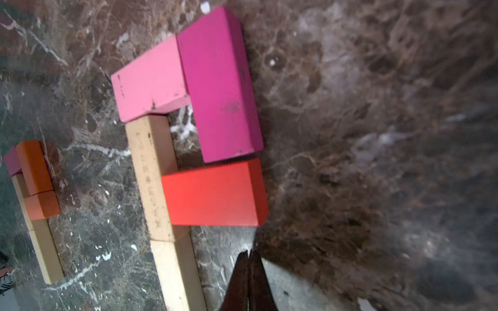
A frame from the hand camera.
* **distant one of the red block at (x=215, y=196), the orange block at (x=42, y=204):** the orange block
* **width across the red block at (x=215, y=196):** 3 centimeters
